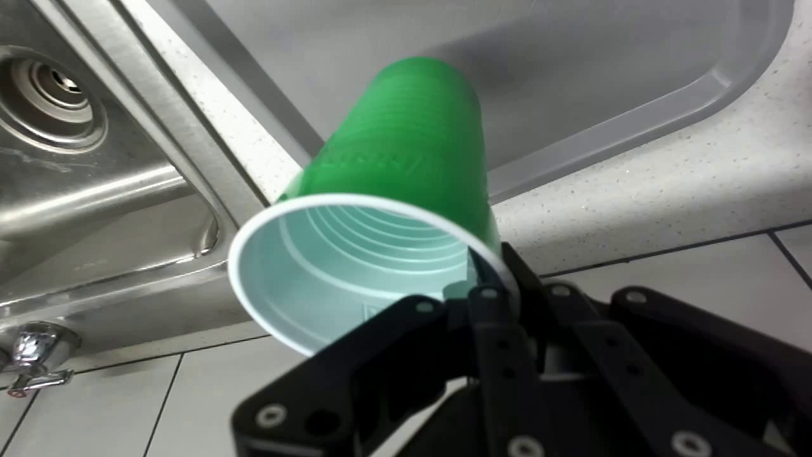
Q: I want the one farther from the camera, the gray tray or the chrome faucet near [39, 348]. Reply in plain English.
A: The chrome faucet is farther.
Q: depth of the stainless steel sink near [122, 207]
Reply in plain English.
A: It's about 0.502 m away.
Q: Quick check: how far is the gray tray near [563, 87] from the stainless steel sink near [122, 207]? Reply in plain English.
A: My estimate is 0.464 m.
